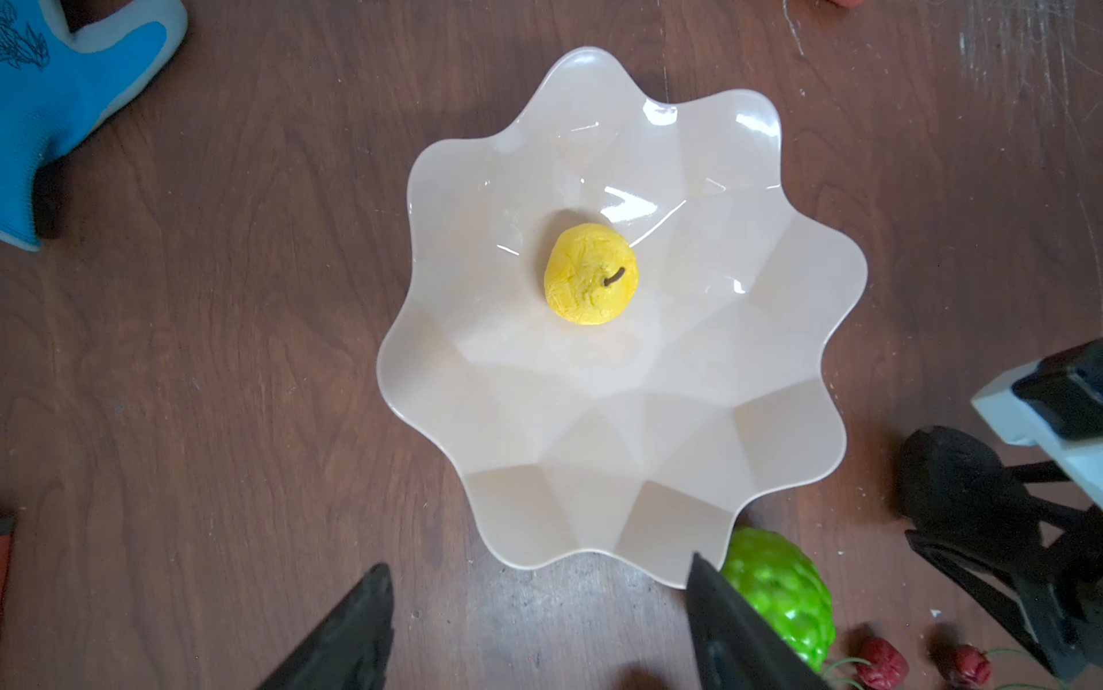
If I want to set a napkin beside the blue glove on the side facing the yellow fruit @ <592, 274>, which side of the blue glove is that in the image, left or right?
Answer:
right
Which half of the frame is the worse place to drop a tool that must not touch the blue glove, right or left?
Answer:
left
